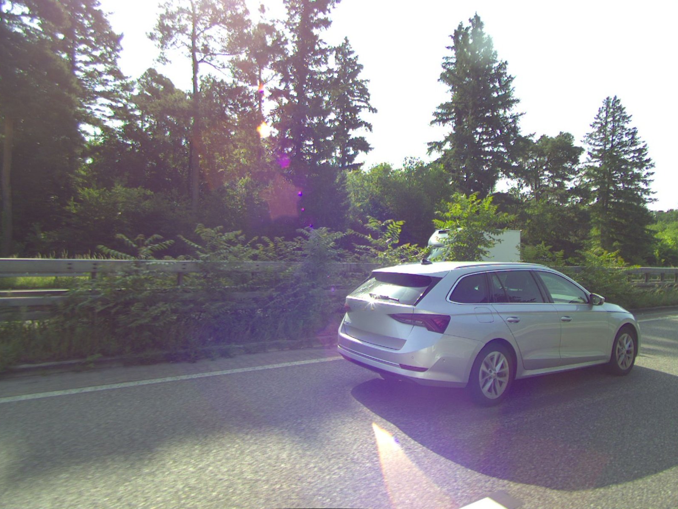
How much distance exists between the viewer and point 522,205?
50.5 meters

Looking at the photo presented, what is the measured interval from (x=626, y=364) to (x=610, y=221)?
244ft

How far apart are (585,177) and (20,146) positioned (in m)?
73.9

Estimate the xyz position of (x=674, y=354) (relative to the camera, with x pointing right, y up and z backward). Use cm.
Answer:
(534, -154, -686)

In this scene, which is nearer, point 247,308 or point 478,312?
point 247,308

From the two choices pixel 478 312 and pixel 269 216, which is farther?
pixel 269 216

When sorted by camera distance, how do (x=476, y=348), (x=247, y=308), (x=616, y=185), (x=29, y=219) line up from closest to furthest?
(x=247, y=308) → (x=476, y=348) → (x=29, y=219) → (x=616, y=185)

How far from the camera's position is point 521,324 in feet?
15.1

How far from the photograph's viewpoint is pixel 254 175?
39.5 meters

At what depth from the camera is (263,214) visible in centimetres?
3276

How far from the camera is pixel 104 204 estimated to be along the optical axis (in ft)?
93.3

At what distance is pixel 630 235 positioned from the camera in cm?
6828

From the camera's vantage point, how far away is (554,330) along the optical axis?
496cm

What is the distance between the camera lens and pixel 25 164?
33683 millimetres

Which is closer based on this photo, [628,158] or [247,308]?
[247,308]

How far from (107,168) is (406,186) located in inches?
1218

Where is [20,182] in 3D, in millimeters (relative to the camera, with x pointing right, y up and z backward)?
(-25525, 5547, -32451)

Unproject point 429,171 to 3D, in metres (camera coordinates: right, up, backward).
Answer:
(9.44, 8.32, -44.04)

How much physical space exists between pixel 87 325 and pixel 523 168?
49526 millimetres

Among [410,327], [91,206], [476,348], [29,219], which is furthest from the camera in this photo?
[29,219]

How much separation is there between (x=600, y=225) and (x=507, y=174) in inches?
1138

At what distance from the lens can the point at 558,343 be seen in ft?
16.5

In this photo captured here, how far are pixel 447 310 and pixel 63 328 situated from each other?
16.7 ft
